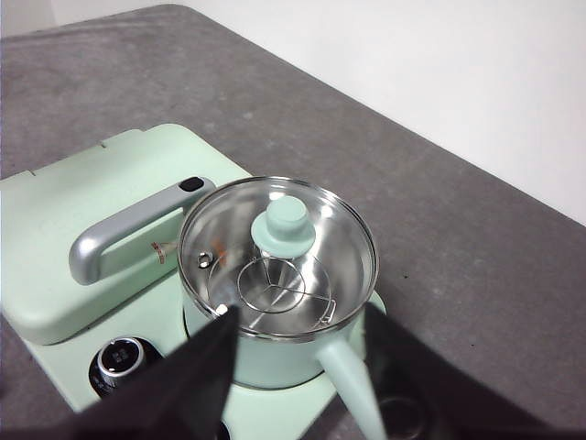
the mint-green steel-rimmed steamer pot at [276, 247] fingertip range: 17.6 centimetres
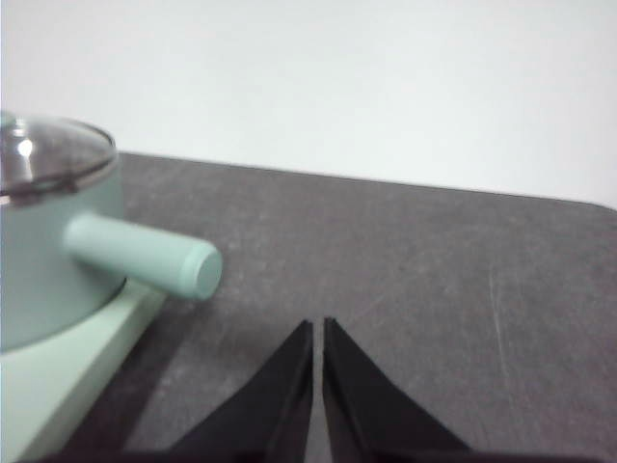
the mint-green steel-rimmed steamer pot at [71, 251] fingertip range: 18.0 centimetres
